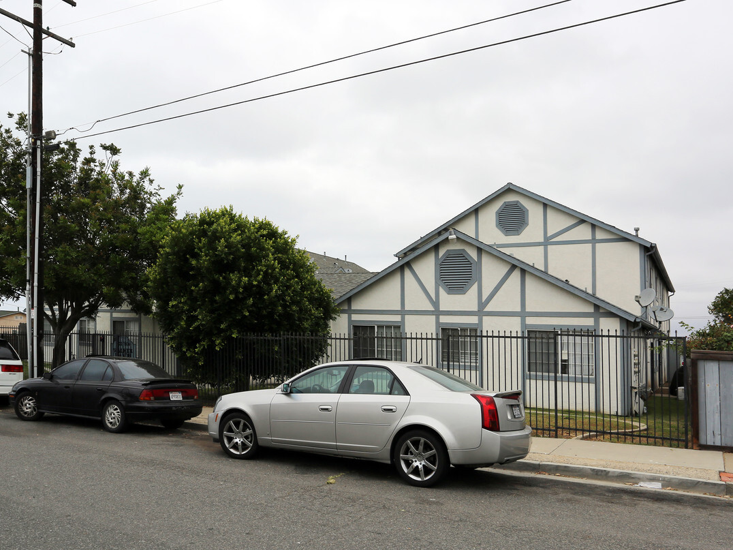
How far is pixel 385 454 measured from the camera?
293 inches

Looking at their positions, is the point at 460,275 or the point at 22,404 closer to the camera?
the point at 22,404

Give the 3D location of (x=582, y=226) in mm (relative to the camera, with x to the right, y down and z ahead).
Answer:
(7349, -1648, 21119)

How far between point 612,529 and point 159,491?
467 cm

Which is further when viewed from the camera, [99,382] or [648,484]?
[99,382]

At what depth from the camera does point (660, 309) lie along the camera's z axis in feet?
56.9

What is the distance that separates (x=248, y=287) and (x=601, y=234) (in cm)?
1267

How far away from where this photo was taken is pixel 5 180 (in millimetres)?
18403

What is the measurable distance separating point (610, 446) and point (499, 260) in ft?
26.4

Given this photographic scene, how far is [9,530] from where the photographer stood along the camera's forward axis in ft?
17.1

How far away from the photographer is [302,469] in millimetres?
8031

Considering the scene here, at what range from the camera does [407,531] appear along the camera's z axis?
5.52 meters

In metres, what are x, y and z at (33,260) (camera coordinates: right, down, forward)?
(-9.15, -0.39, 16.48)

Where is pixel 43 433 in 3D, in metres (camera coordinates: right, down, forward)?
(-5.61, 2.75, 10.43)

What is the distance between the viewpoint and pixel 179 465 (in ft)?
26.4

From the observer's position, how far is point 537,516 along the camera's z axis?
6.15 meters

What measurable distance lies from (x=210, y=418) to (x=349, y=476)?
95.8 inches

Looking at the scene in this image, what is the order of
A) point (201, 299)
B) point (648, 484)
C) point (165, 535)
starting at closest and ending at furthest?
point (165, 535)
point (648, 484)
point (201, 299)

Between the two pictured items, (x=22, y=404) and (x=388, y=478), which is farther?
(x=22, y=404)

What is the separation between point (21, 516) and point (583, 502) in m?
5.75

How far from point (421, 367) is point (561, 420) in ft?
19.9

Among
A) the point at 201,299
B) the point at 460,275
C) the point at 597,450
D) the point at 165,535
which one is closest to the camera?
the point at 165,535

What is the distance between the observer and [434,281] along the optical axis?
18.0 metres
